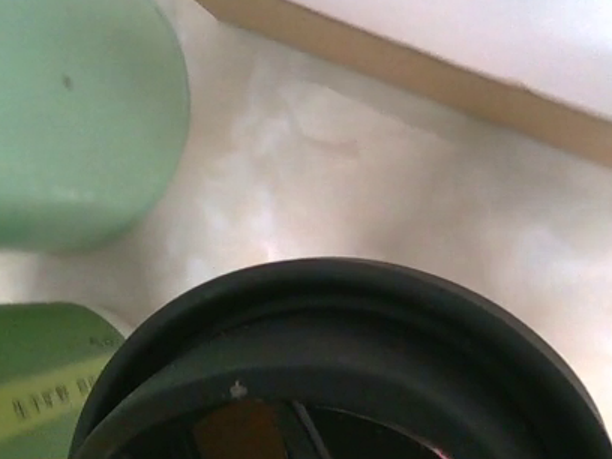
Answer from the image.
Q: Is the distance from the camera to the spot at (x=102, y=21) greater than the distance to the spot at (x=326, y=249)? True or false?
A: False
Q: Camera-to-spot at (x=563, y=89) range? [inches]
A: 6
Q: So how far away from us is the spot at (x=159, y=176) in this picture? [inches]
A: 8
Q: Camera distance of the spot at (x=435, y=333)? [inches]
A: 3
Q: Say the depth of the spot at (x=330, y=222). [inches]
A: 8
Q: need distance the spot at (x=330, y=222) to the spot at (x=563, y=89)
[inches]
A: 3
